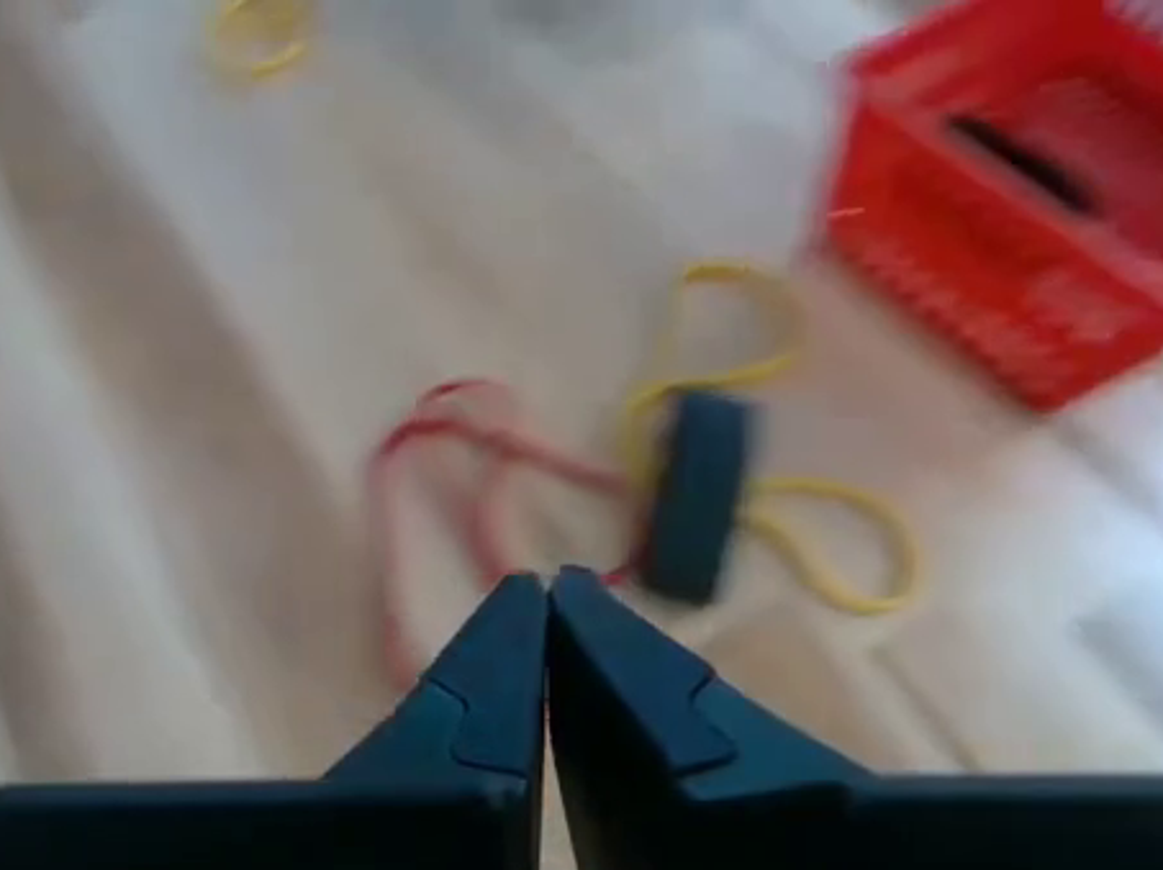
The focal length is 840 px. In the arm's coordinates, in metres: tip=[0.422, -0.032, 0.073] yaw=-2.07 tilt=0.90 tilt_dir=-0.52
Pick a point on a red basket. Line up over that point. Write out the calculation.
Red basket: at (1120, 85)
Where the gripper would land: (512, 746)
Offset right in the picture ≈ 0.213 m
Offset up in the picture ≈ 0.217 m
Picture right, in the arm's axes = (cos(yaw), sin(yaw)) = (cos(-2.07), sin(-2.07)) = (-0.479, -0.878)
Picture up, in the arm's axes = (-sin(yaw), cos(yaw)) = (0.878, -0.479)
Move = offset right × picture right + offset up × picture up = 0.213 × (-0.479, -0.878) + 0.217 × (0.878, -0.479) = (0.088, -0.291) m
New position = tip + move = (0.422, -0.032) + (0.088, -0.291) = (0.510, -0.323) m
Length of the move = √(0.088² + (-0.291)²) = 0.304 m
Lined up before the move (within 0.02 m)? 0.304 ≥ 0.02, so no
